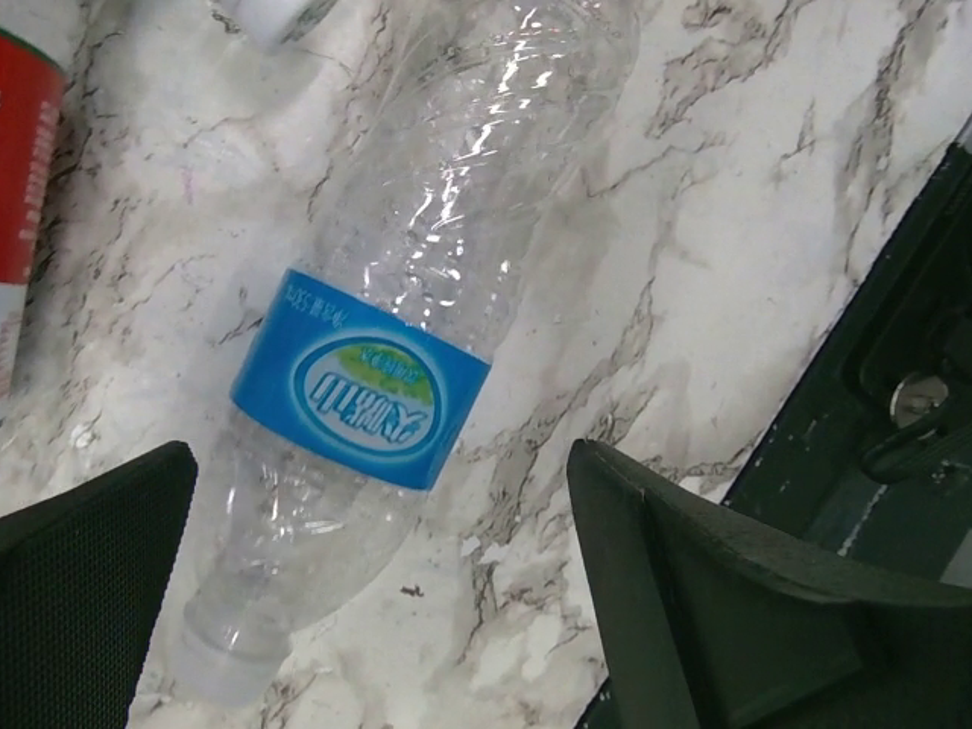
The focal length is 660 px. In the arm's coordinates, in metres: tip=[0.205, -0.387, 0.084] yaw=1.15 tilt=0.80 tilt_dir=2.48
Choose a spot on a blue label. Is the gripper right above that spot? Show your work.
Blue label: at (354, 383)
Where the gripper would land: (368, 442)
Error right in the image ≈ -0.003 m
Error up in the image ≈ 0.015 m
Image right, in the arm's axes = (cos(yaw), sin(yaw)) = (cos(1.15), sin(1.15)) = (0.408, 0.913)
Image up, in the arm's axes = (-sin(yaw), cos(yaw)) = (-0.913, 0.408)
Move = error right × image right + error up × image up = -0.003 × (0.408, 0.913) + 0.015 × (-0.913, 0.408) = (-0.015, 0.003) m
New position = tip + move = (0.205, -0.387) + (-0.015, 0.003) = (0.190, -0.384) m
Length of the move = √((-0.015)² + 0.003²) = 0.015 m
Lined up (within 0.02 m)? 0.015 < 0.02, so yes
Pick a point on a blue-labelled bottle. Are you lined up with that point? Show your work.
Blue-labelled bottle: at (385, 327)
Where the gripper would land: (368, 442)
Error right in the image ≈ 0.004 m
Error up in the image ≈ 0.028 m
Image right, in the arm's axes = (cos(yaw), sin(yaw)) = (cos(1.15), sin(1.15)) = (0.408, 0.913)
Image up, in the arm's axes = (-sin(yaw), cos(yaw)) = (-0.913, 0.408)
Move = error right × image right + error up × image up = 0.004 × (0.408, 0.913) + 0.028 × (-0.913, 0.408) = (-0.024, 0.015) m
New position = tip + move = (0.205, -0.387) + (-0.024, 0.015) = (0.181, -0.372) m
Length of the move = √((-0.024)² + 0.015²) = 0.028 m
Lined up (within 0.02 m)? 0.028 ≥ 0.02, so no
